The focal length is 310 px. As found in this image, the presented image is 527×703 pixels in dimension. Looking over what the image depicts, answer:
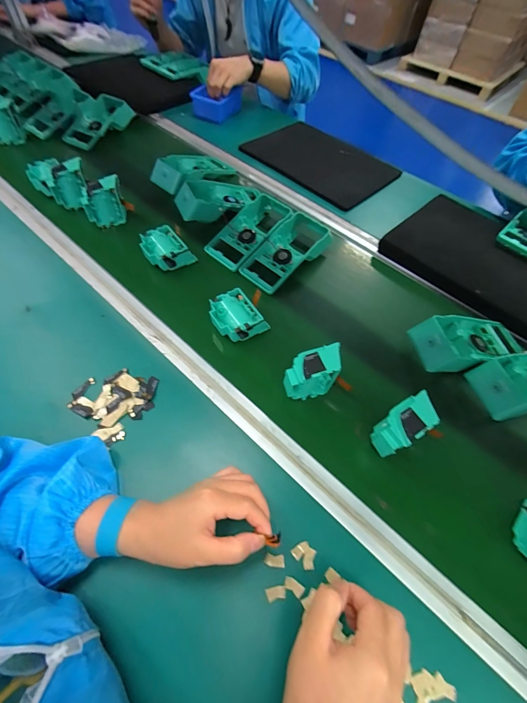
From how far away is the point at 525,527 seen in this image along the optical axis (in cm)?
37.8

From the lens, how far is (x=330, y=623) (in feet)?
0.818

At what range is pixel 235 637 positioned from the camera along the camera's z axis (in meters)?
0.315

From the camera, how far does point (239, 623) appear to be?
32.1cm

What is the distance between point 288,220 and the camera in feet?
1.952

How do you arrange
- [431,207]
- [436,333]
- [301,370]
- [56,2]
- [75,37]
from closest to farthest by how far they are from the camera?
[301,370]
[436,333]
[431,207]
[75,37]
[56,2]

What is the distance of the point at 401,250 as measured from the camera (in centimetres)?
61.7

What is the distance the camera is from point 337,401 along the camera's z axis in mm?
455

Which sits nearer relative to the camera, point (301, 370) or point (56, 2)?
point (301, 370)

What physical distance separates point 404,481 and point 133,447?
1.146 feet

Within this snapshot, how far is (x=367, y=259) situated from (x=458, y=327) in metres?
0.220

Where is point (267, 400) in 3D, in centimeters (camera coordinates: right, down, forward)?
(0.6, 7.1, 45.6)

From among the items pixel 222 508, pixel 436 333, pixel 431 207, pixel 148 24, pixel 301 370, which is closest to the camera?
pixel 222 508

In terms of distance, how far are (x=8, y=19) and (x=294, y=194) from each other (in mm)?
1314

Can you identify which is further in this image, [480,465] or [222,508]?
[480,465]

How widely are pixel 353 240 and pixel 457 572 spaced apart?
0.565 metres

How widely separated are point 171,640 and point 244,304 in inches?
16.16

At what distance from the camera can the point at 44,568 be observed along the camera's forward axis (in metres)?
0.286

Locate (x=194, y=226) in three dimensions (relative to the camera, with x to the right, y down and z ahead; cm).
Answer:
(-13.6, -24.8, 62.3)

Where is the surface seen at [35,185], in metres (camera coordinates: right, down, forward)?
(-0.460, -0.334, 0.635)

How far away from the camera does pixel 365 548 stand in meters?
0.352
